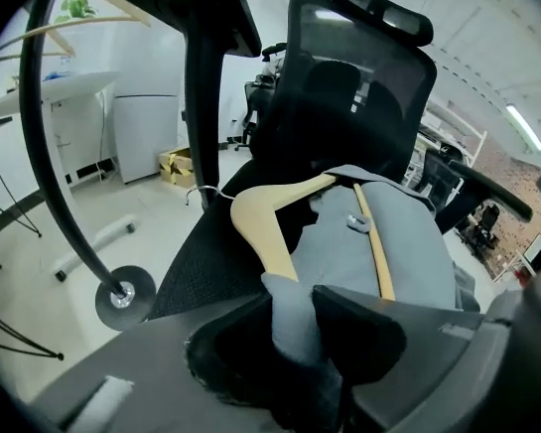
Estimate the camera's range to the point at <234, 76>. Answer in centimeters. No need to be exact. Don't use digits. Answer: one hundred fifty-two centimetres
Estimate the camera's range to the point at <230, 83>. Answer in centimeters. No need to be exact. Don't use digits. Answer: one hundred fifty-five centimetres
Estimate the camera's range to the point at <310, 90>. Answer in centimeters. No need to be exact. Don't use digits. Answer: twenty-eight centimetres
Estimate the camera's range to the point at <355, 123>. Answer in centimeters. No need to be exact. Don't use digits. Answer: thirty-one centimetres
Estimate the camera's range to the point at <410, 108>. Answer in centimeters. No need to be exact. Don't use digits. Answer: twenty-seven centimetres
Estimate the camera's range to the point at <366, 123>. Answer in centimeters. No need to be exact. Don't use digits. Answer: thirty-one centimetres
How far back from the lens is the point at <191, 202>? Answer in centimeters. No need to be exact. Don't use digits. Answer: one hundred four centimetres
